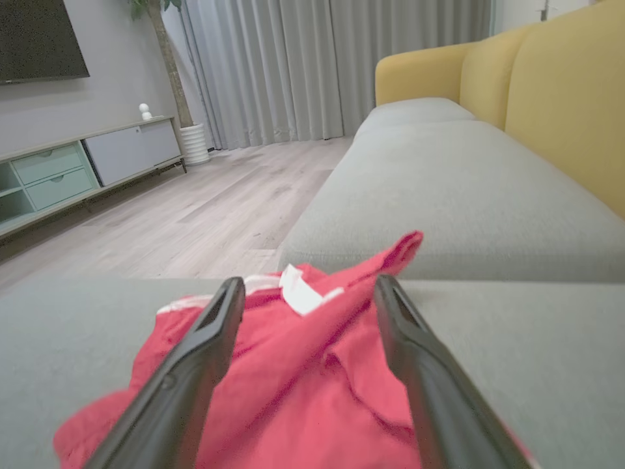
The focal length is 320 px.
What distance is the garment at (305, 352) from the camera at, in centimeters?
Approximately 21.5 centimeters.
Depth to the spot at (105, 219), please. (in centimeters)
201.6 centimeters, roughly.
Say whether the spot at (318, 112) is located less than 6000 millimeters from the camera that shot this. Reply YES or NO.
YES
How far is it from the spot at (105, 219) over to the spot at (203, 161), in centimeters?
140.9 centimeters
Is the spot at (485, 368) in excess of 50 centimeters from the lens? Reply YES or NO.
NO
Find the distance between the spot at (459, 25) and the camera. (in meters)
The spot at (459, 25) sits about 2.875 meters away.
